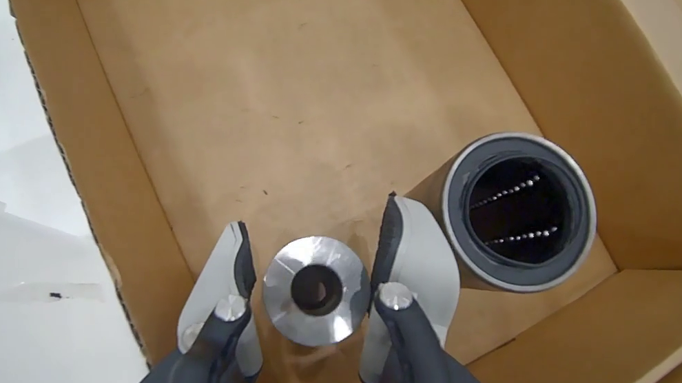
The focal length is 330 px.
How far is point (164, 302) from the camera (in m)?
0.122
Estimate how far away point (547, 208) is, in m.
0.110
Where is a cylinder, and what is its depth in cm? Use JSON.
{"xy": [513, 205], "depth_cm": 12.5}
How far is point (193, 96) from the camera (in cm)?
17.5
